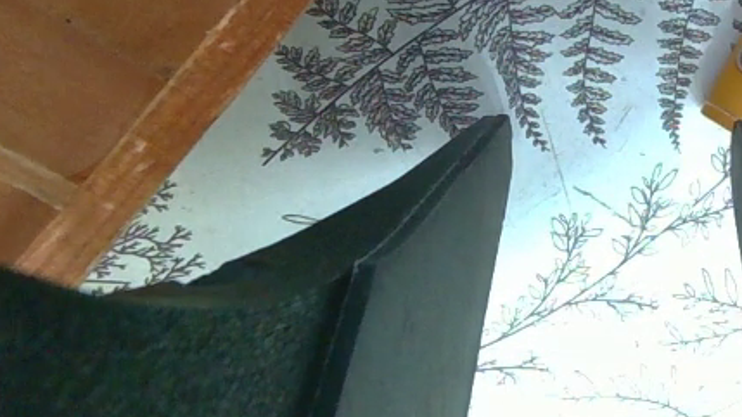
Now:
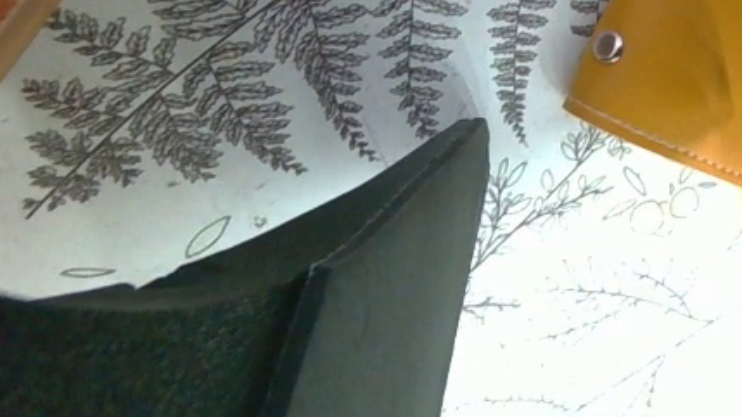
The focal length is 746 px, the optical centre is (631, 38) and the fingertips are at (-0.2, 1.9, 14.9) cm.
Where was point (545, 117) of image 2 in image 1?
[697, 127]
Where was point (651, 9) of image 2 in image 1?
out of view
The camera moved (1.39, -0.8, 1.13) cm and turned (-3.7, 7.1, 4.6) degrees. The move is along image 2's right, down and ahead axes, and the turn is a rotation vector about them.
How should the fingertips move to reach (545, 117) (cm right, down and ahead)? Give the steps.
In image 1: (697, 127)
Lens distortion: small
Corrected for the turn = (697, 127) rotated by (3.7, -7.1, -4.6) degrees = (609, 76)
Shift in x = 609 − 545 = 64 px
Pixels from centre = 609 − 631 = -22 px
Depth = (focal length × move right − pixels from centre × move ahead) / shift = (746 × 1.39 − (-22) × 1.13) / 64 = (1036.94 − (-24.86)) / 64 = 1061.8 / 64 = 16.6 cm
Right of the camera = (x − centre x) × depth / focal length = (545 − 631) × 16.6 / 746 = -1.9 cm
Down from the camera = (y − centre y) × depth / focal length = (117 − 38) × 16.6 / 746 = 1.8 cm
From the fingertips = (right, down, depth) − fingertips = (-1.9, 1.8, 16.6) − (-0.2, 1.9, 14.9) = (-1.7, -0.1, 1.7) cm
Would closing now pinch that exact spot? maybe
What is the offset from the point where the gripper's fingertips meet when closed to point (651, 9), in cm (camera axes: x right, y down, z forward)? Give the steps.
In image 1: out of view, so can't triangulate
Estimated depth ≈ 15.0 cm
Right of the camera = (x − centre x) × depth / focal length = (651 − 631) × 15.0 / 746 = 0.4 cm
Down from the camera = (y − centre y) × depth / focal length = (9 − 38) × 15.0 / 746 = -0.6 cm
From the fingertips = (right, down, depth) − fingertips = (0.4, -0.6, 15.0) − (-0.2, 1.9, 14.9) = (0.6, -2.5, 0.1) cm
Would closing now pinch that exact spot? no
